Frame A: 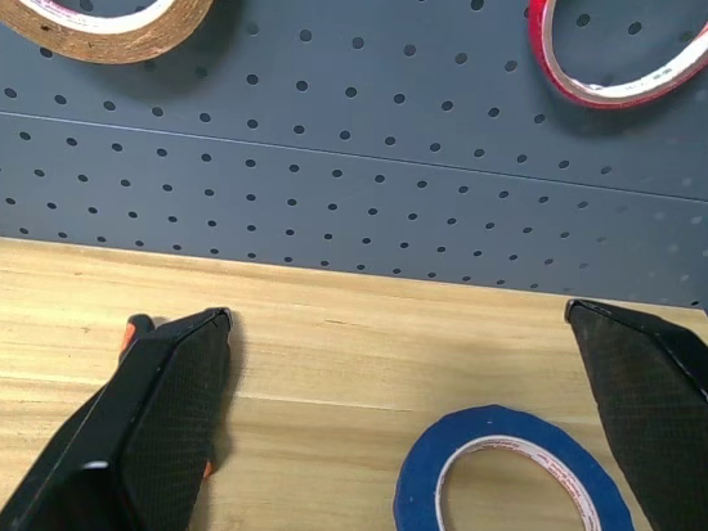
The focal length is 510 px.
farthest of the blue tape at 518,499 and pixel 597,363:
blue tape at 518,499
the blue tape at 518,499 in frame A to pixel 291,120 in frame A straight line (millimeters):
220
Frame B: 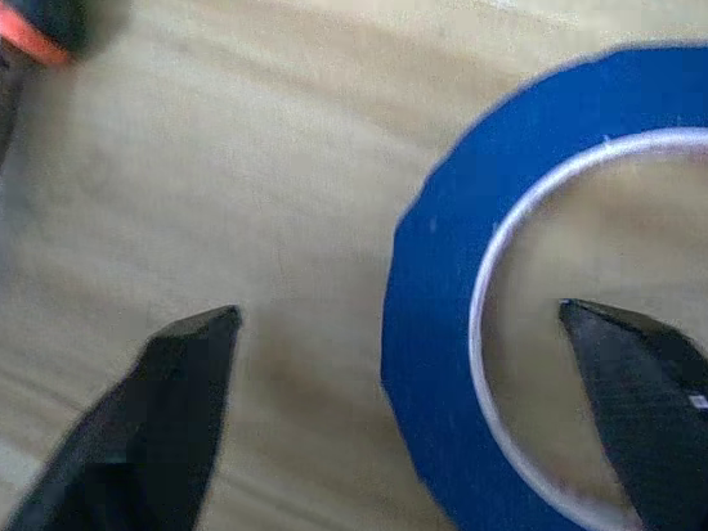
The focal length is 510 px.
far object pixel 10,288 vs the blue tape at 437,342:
pixel 10,288
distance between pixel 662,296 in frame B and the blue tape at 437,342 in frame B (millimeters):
50
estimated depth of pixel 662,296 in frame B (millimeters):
106
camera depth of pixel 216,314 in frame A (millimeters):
95
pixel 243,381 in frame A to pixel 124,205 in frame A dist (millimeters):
126
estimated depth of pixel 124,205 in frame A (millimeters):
295
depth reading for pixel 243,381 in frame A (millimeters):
270
